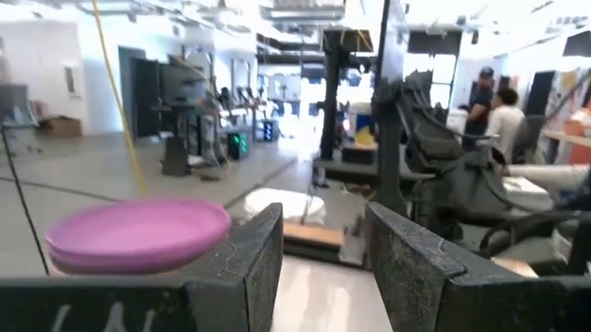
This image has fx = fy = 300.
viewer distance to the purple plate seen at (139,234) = 372 mm.
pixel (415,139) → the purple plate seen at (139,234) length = 401 mm.
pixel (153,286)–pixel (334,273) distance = 640 mm.
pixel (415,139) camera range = 447 mm.
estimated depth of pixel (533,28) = 4249 mm.
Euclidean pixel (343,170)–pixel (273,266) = 933 mm.
